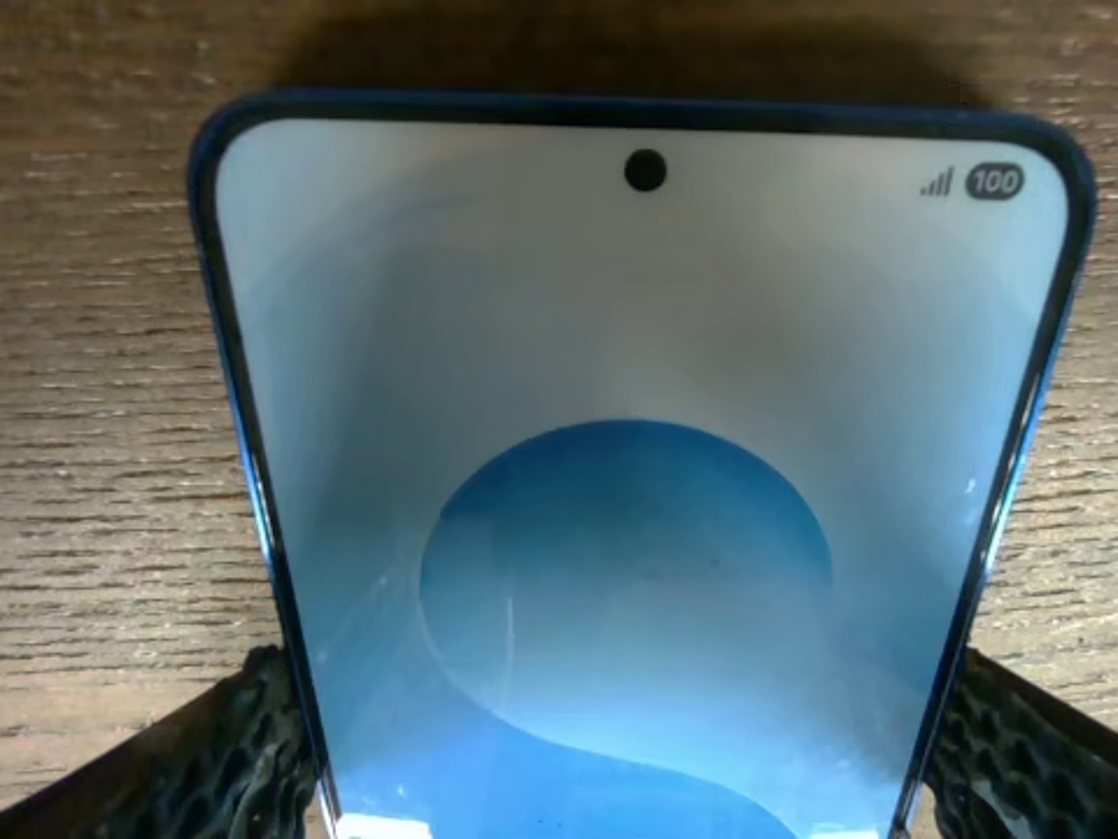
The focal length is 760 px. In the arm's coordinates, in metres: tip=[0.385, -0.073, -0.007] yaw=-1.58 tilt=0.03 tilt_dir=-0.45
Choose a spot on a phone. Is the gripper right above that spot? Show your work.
Phone: pixel (639, 339)
Where the gripper would land: (620, 689)
Offset right in the image ≈ 0.002 m
Offset up in the image ≈ 0.050 m
Image right, in the arm's axes = (cos(yaw), sin(yaw)) = (cos(-1.58), sin(-1.58)) = (-0.009, -1.000)
Image up, in the arm's axes = (-sin(yaw), cos(yaw)) = (1.000, -0.009)
Move = offset right × image right + offset up × image up = 0.002 × (-0.009, -1.000) + 0.050 × (1.000, -0.009) = (0.050, -0.002) m
New position = tip + move = (0.385, -0.073) + (0.050, -0.002) = (0.435, -0.075) m
Length of the move = √(0.050² + (-0.002)²) = 0.050 m
Lined up (within 0.02 m)? 0.050 ≥ 0.02, so no
